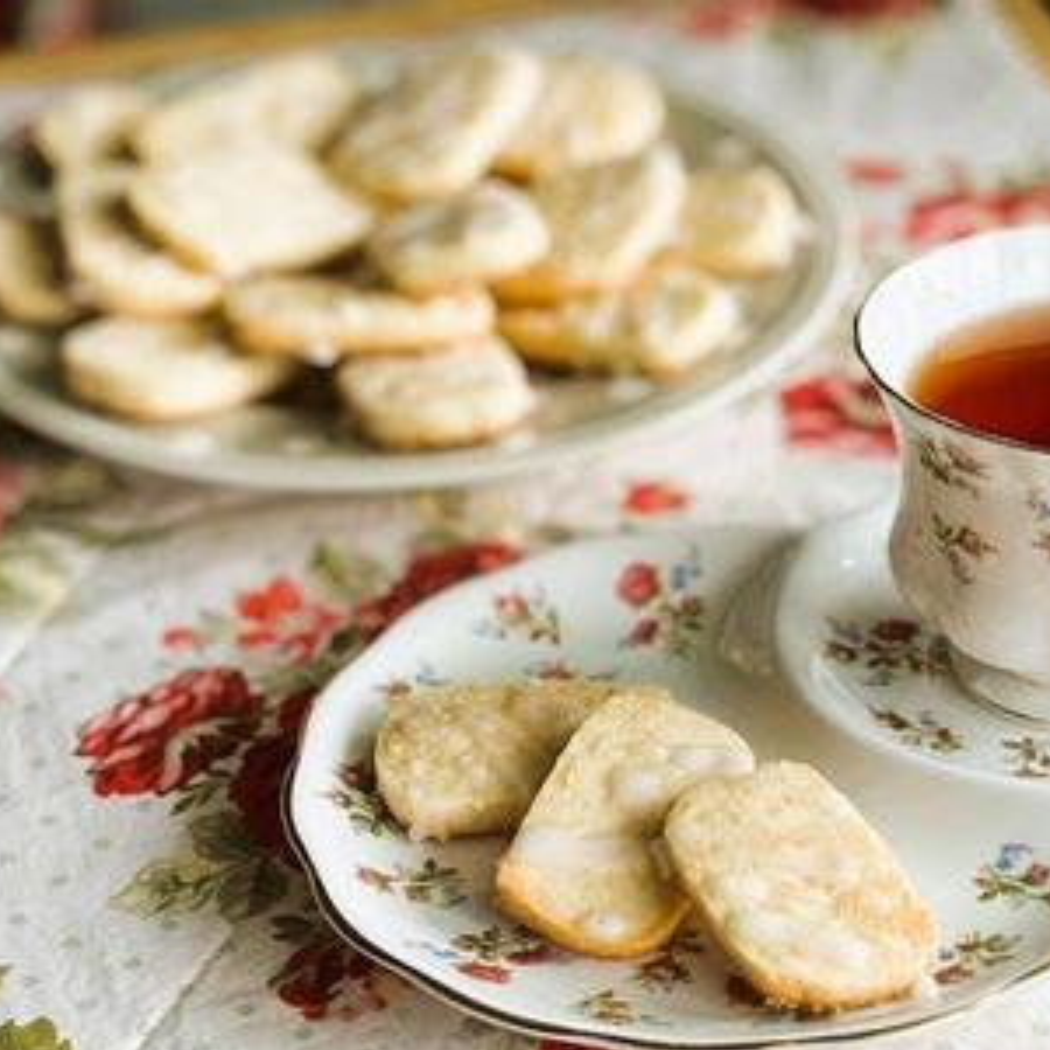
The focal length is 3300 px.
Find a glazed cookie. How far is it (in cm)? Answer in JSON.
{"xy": [477, 750], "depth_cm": 66.2}
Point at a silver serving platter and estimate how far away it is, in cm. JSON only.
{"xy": [306, 407], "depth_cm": 81.8}
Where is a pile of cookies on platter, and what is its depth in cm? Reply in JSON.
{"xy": [379, 243], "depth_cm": 83.3}
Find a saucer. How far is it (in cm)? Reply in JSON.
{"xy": [687, 992], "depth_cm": 61.6}
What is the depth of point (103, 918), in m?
0.669
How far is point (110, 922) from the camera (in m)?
0.668
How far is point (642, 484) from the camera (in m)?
0.817
